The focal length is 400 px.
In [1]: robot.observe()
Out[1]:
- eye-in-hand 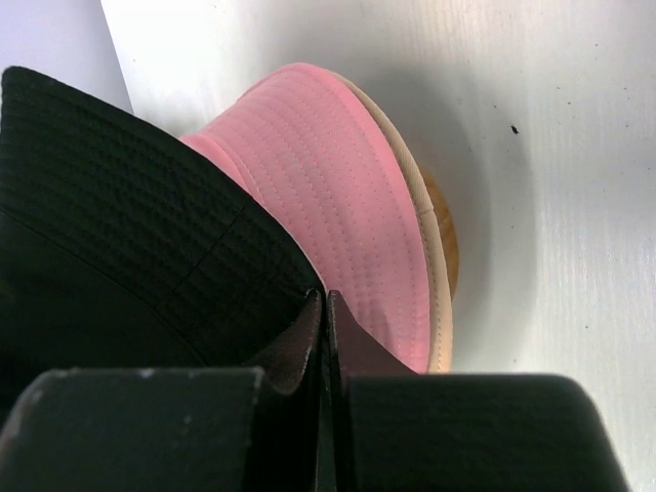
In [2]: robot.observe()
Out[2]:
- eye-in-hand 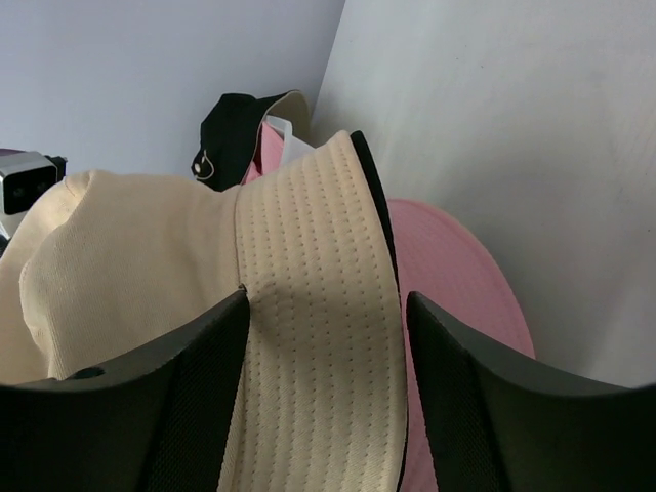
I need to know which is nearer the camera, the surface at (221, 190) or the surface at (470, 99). The surface at (470, 99) is closer.
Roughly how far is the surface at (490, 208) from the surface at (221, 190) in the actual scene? Around 45.4 centimeters, point to point.
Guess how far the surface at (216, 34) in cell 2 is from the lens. Roughly 70.0 centimeters from the viewpoint.
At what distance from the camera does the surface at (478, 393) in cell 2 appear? 7.9 centimeters, roughly.
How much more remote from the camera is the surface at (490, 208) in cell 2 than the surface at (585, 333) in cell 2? The surface at (490, 208) in cell 2 sits 8.0 centimeters further back.
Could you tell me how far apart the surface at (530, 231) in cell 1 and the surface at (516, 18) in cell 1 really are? Roughly 9.9 centimeters.
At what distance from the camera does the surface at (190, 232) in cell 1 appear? Roughly 13.9 centimeters from the viewpoint.
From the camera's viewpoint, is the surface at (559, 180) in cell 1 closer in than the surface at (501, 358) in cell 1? yes
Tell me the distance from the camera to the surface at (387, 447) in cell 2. I'd estimate 13.2 centimeters.
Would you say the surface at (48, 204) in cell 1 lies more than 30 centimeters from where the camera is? no
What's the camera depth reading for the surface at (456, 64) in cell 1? It's roughly 20.7 centimeters from the lens.
